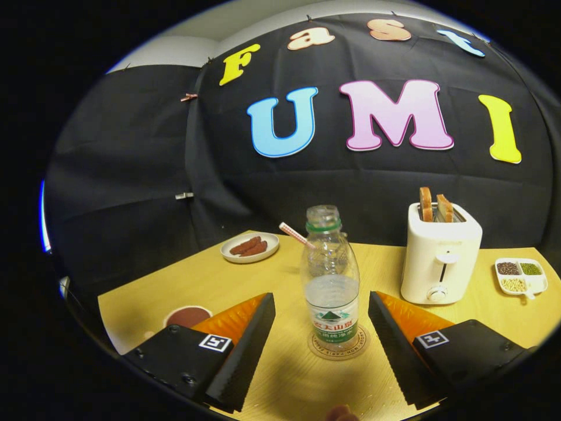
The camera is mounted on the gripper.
Q: Which one is closer up, the spot at 214,337 or the spot at 369,355? Tell me briefly.
A: Should be the spot at 214,337.
Q: Length of the straight line joining the spot at 369,355 and the spot at 260,80? Tell me briefly.
A: I'd say 107.0 centimetres.
Q: If I'm looking through this camera, how far away is the spot at 257,131? Tell me briefly.
A: About 75.1 centimetres.
Q: Determine whether the spot at 194,301 is positioned at a distance of less than 18 centimetres from the camera.
A: No.
